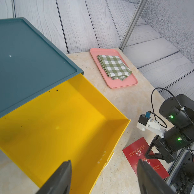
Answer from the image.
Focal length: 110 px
Of the yellow drawer near (51, 126) and the red postcards near (135, 151), the one the claw is nearest to is the yellow drawer.
